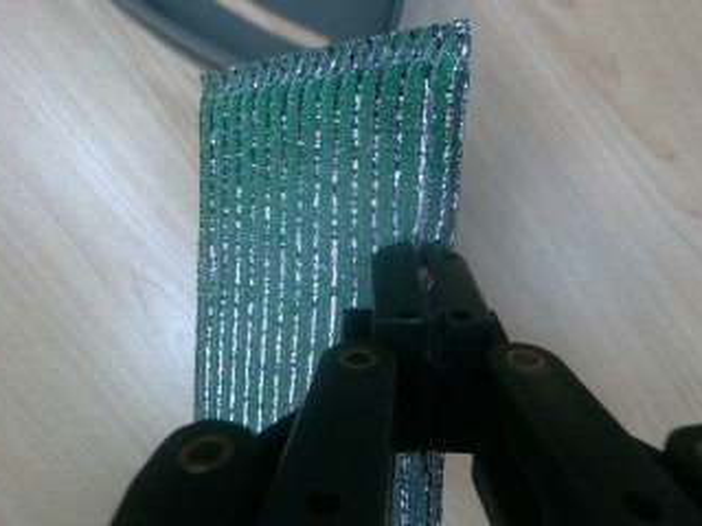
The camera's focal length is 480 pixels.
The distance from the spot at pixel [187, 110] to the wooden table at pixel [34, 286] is 0.097 meters.
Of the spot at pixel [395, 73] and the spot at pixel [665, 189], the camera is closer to the spot at pixel [395, 73].
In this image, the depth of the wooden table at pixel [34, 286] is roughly 0.202 meters.
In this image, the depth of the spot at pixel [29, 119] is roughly 0.197 meters.
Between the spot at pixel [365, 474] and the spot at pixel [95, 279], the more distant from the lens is the spot at pixel [95, 279].
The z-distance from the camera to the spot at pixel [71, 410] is 0.206 meters.
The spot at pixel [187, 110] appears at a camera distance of 0.200 meters.
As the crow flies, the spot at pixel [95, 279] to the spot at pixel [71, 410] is 0.058 meters.
